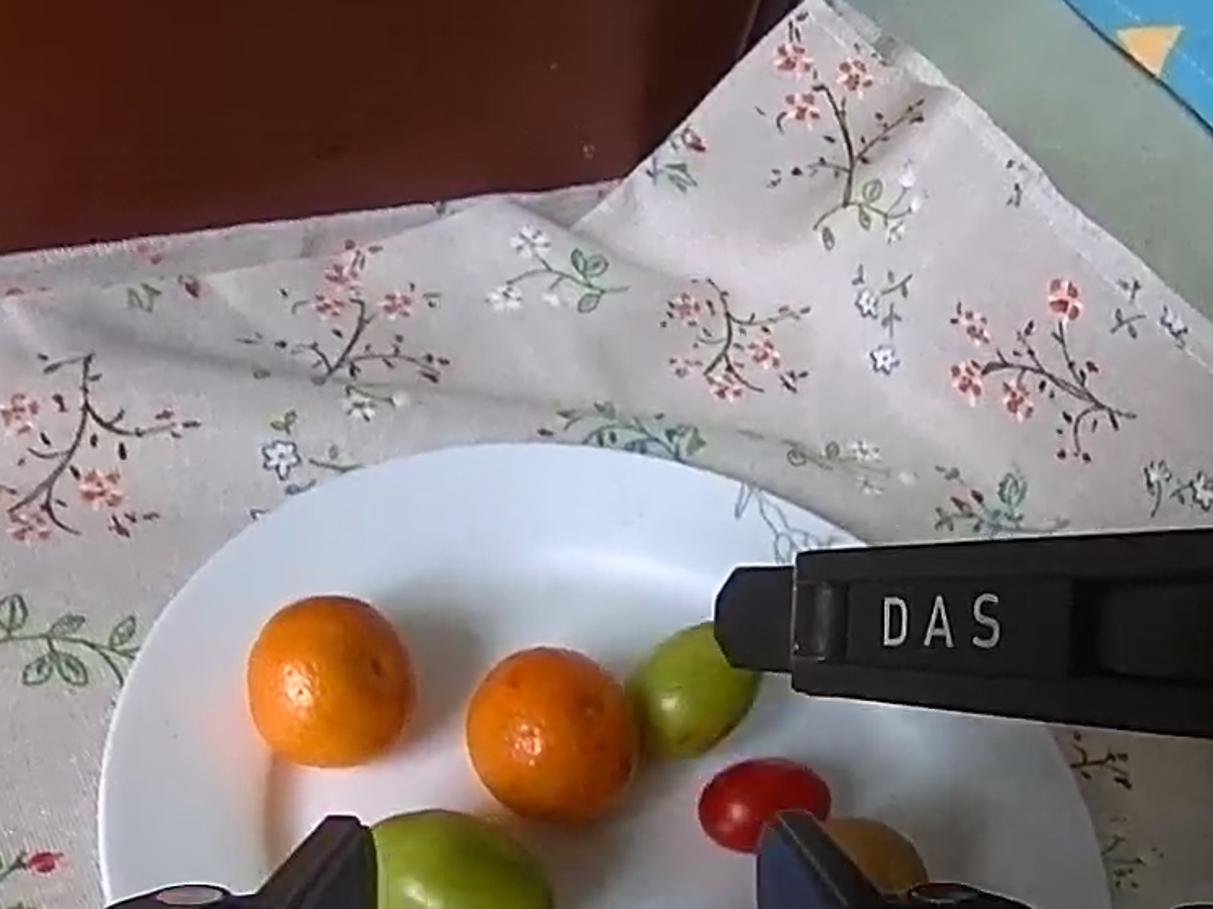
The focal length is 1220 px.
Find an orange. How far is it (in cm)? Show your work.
Location: (330, 685)
Edges: (330, 597), (330, 766)
Span in the image = 766 - 597 = 169 px
True span ≈ 3.1 cm
Depth = focal length × true span / span in the image = 1220 × 3.1 / 169 = 22.4 cm
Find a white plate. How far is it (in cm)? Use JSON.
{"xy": [493, 552], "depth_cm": 27.7}
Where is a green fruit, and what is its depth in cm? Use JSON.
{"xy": [467, 904], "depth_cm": 19.2}
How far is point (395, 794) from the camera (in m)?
0.23
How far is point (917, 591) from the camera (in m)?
0.14
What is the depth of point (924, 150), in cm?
35.0
